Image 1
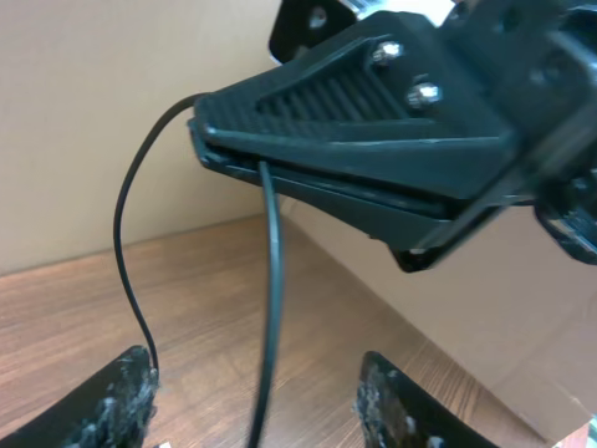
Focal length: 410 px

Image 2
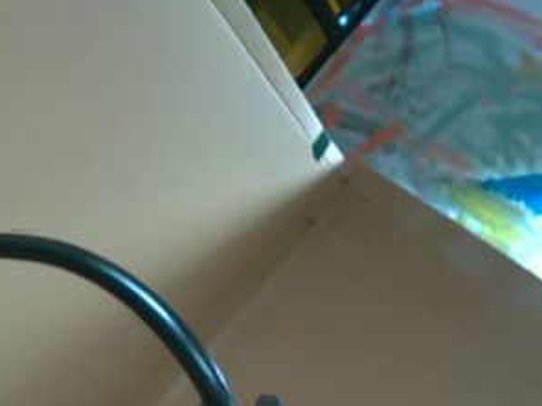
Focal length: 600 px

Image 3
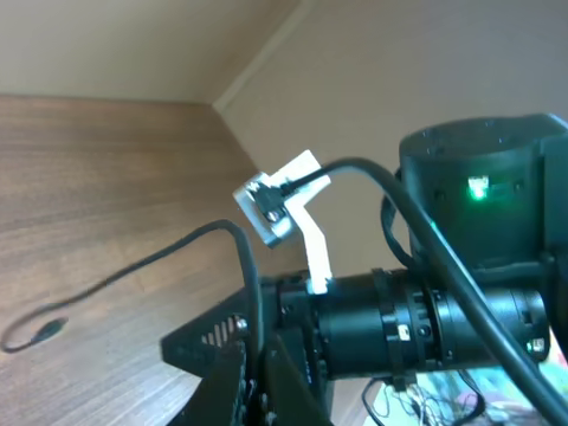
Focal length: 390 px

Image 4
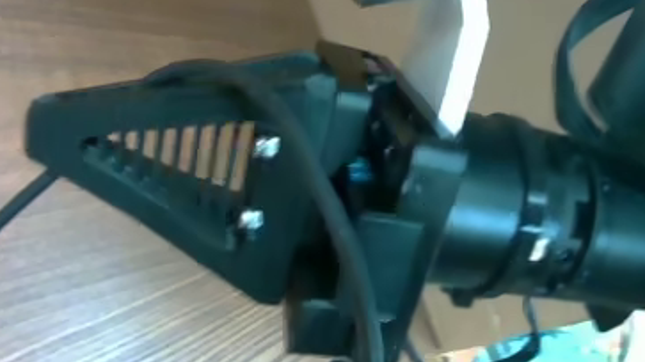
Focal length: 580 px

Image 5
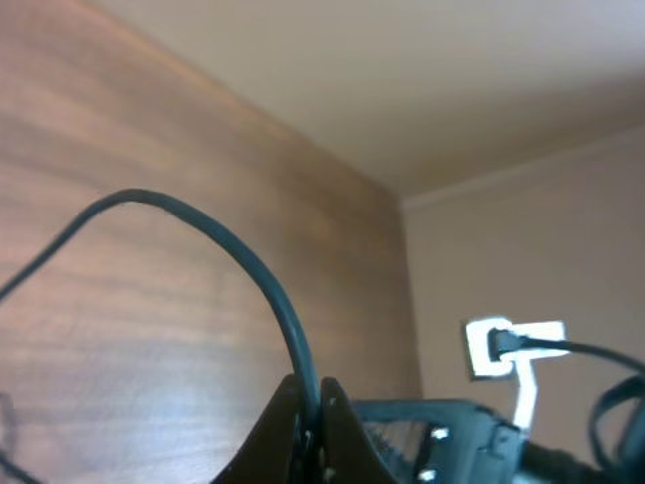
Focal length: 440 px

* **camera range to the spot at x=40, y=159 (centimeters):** 42.4
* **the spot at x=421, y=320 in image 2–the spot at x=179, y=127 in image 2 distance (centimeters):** 51.9
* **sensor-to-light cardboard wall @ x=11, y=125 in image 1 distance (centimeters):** 46.1
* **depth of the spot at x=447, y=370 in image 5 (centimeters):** 94.7
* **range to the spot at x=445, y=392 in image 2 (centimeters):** 93.5
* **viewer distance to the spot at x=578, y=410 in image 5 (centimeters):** 78.7
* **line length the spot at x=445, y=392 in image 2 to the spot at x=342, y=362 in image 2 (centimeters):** 17.0
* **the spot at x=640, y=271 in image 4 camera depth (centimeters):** 17.1
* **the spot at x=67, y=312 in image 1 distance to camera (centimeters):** 58.4
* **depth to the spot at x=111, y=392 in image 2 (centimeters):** 99.2
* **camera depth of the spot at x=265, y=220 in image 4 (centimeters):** 15.7
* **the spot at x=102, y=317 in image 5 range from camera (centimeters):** 43.7
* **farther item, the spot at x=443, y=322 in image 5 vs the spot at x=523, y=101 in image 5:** spot at x=443, y=322 in image 5
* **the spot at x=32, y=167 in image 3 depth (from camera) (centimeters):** 53.6
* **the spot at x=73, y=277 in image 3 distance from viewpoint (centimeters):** 49.1
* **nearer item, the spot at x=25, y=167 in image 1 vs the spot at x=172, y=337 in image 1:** spot at x=25, y=167 in image 1
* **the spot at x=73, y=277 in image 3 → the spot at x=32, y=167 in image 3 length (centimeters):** 18.3
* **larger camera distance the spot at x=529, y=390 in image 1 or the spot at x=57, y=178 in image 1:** spot at x=529, y=390 in image 1
